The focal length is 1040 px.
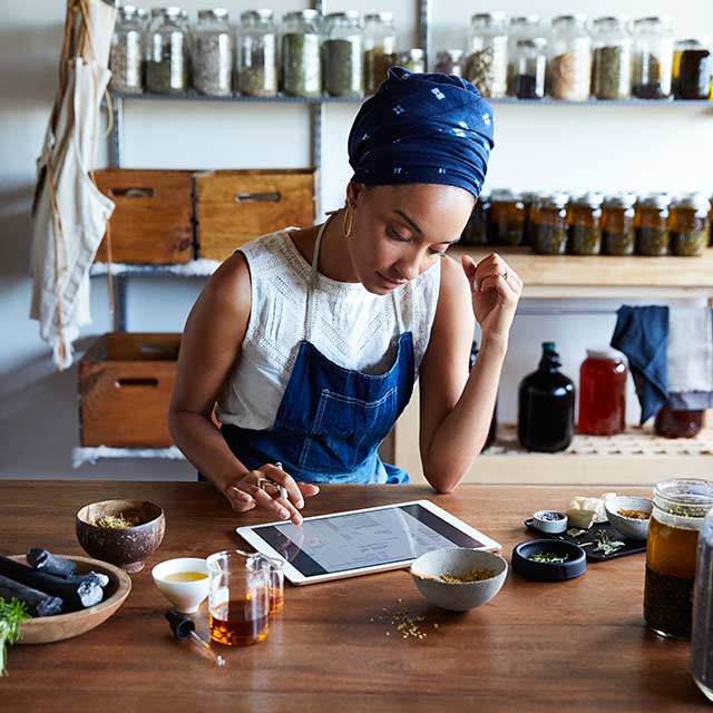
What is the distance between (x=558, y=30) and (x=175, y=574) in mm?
2583

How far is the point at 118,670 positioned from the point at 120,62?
2.52 m

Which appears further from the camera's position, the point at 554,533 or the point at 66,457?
the point at 66,457

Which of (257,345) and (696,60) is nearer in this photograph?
(257,345)

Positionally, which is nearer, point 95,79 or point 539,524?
point 539,524

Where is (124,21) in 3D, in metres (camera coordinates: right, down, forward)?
(-0.73, -1.05, 3.27)

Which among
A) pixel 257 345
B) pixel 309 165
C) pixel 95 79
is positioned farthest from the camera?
pixel 309 165

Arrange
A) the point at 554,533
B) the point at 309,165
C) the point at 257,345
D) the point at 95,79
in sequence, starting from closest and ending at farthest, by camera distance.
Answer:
1. the point at 554,533
2. the point at 257,345
3. the point at 95,79
4. the point at 309,165

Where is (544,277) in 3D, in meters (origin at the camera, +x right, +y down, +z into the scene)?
(0.56, -0.23, 3.11)

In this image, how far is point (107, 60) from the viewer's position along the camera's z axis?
10.2 feet

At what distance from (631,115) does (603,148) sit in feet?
0.48

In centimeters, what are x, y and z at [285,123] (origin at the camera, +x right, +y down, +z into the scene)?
(-24, -80, 356)

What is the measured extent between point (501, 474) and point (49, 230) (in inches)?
61.1

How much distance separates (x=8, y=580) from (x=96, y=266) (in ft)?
6.86

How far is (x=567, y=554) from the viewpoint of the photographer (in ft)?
4.82

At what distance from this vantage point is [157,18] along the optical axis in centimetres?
327

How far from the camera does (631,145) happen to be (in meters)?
3.62

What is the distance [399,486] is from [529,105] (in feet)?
6.97

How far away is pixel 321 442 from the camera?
1978 millimetres

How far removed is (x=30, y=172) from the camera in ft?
11.7

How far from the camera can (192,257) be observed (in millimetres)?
3168

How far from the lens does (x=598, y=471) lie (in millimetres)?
3201

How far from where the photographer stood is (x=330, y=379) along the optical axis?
1.91 metres
